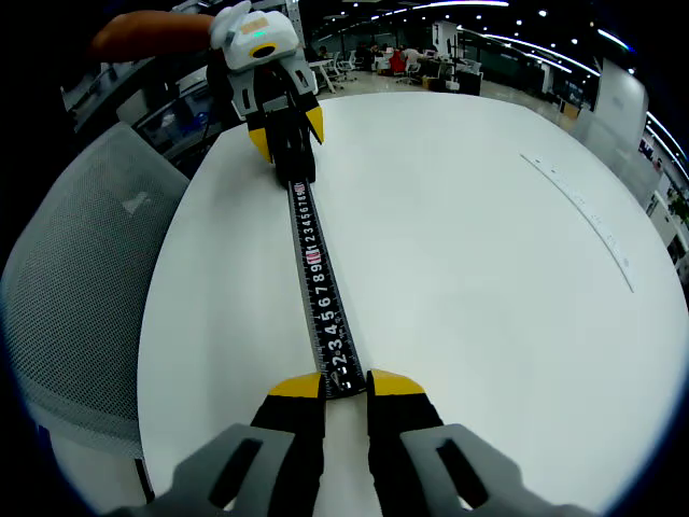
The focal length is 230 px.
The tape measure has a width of 24mm.
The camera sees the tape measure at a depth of 127mm.
